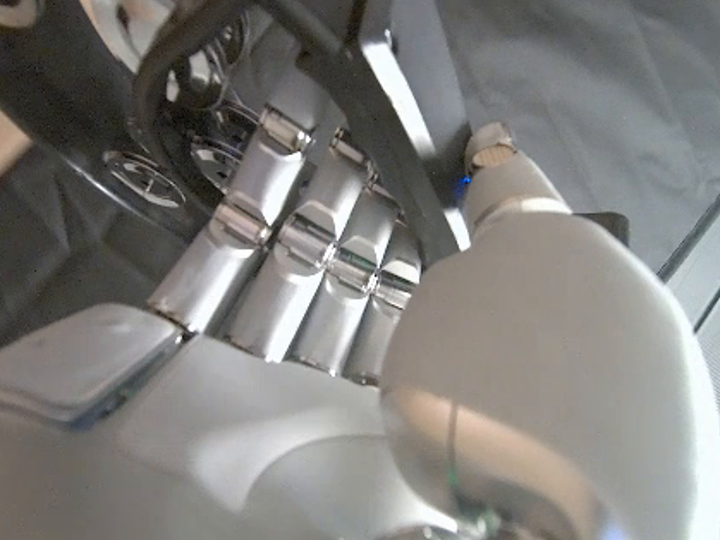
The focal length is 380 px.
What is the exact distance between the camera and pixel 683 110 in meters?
0.699

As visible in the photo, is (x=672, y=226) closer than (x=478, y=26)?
No

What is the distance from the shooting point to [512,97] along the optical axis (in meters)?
0.596

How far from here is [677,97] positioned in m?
0.690

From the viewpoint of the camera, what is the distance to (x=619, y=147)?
672mm

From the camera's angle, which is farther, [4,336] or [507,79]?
[507,79]

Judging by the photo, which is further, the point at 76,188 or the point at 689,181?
the point at 689,181

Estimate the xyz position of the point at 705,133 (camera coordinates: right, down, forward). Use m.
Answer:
(0.640, -0.234, 0.724)

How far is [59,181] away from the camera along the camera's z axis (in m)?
0.416

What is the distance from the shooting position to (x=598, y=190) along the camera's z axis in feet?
2.214

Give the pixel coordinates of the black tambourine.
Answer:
[124, 55]

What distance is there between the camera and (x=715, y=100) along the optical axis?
71.8cm

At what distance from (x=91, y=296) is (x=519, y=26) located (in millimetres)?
679

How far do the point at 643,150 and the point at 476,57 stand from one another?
0.365 meters

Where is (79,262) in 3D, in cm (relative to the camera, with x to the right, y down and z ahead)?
(-32.3, -0.8, 43.4)

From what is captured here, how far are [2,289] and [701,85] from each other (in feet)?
3.610

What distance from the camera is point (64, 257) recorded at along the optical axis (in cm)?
42.8

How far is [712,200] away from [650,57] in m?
0.301
